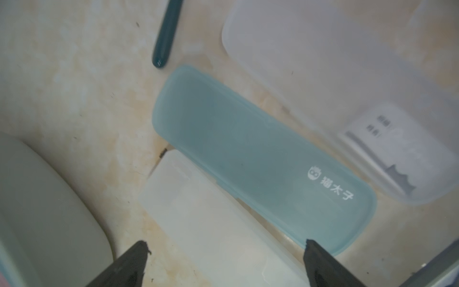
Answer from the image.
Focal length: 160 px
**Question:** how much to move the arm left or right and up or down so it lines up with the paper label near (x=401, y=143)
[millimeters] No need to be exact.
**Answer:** right: 145 millimeters and up: 33 millimeters

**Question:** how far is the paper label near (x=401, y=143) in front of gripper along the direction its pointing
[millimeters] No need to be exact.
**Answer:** about 61 millimeters

